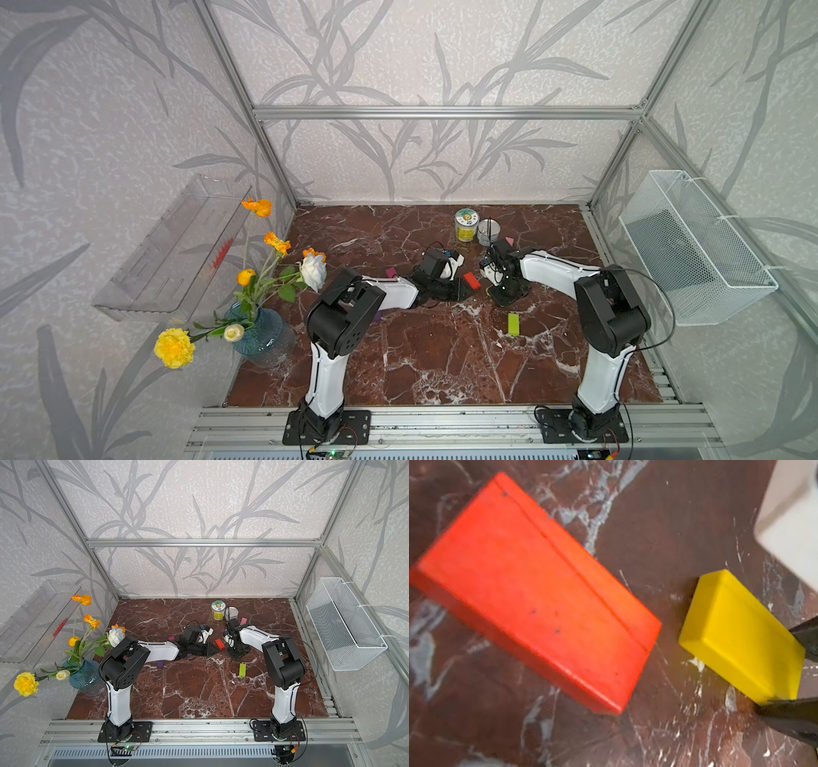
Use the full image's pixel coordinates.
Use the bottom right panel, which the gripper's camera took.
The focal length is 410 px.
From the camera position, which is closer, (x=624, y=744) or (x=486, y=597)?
(x=486, y=597)

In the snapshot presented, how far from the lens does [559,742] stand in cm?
12.0

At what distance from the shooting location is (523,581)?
105 mm

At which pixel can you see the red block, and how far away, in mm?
[532, 589], 106 mm

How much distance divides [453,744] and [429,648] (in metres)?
0.022

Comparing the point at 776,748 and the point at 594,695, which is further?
the point at 776,748

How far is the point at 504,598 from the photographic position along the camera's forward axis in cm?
10.2

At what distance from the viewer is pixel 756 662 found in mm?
151

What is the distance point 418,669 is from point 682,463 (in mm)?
113

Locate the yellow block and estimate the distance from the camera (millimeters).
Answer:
(741, 639), 148 millimeters

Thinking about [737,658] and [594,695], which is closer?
[594,695]

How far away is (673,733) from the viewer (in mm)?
143

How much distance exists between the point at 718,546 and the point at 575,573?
0.079m

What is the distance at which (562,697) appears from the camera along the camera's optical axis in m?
0.122

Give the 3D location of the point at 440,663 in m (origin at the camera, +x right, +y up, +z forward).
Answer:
(-0.040, -0.011, 0.107)

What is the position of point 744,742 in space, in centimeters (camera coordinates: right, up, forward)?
(5.4, -5.0, 16.2)

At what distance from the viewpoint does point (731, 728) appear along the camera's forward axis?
6.24 inches

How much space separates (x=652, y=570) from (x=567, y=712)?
0.054 meters

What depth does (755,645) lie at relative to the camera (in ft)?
0.497
